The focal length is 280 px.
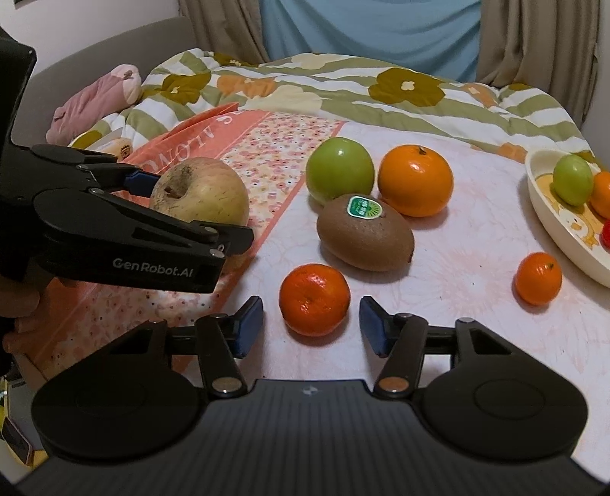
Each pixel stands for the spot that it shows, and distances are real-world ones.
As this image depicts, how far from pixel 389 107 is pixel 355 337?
76.3 cm

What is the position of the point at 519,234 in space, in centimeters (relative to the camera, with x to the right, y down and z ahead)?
(17.9, -0.1, 19.3)

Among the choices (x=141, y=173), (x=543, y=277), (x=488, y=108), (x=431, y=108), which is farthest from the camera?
(x=488, y=108)

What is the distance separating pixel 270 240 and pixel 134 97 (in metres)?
0.943

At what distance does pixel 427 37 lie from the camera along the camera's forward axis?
3.489 feet

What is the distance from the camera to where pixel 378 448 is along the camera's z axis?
0.038m

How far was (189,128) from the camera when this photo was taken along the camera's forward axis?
0.305m

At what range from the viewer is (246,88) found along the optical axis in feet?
2.910

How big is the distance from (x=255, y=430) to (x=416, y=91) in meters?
0.943

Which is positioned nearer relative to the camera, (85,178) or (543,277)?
(85,178)

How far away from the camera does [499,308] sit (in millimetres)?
153

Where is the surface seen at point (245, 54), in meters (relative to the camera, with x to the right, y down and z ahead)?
(-0.343, -0.983, 1.286)

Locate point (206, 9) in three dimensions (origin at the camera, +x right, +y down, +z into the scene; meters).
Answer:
(-0.551, -1.218, 1.088)

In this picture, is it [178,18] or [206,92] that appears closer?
[206,92]

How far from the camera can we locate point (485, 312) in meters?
0.153

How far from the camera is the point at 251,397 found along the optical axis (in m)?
0.053

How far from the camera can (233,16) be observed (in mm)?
1103

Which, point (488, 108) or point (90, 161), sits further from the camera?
point (488, 108)

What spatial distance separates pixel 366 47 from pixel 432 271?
1.444 meters

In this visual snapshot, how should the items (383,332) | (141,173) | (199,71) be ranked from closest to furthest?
(383,332) < (141,173) < (199,71)

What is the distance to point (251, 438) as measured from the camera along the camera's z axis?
0.134ft

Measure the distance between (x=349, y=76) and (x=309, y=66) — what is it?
0.252 meters

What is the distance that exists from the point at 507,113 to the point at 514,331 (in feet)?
2.981
